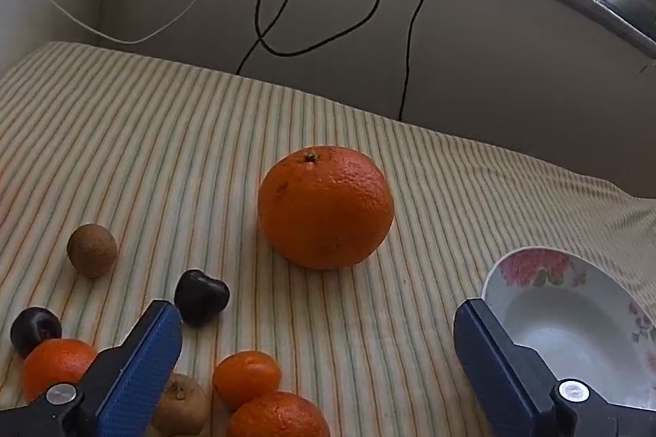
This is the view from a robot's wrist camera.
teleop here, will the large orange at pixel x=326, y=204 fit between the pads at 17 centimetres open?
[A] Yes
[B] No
A
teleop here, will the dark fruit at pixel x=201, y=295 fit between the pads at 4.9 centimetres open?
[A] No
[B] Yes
B
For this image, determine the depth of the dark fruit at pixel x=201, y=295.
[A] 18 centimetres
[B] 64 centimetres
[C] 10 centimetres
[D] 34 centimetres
A
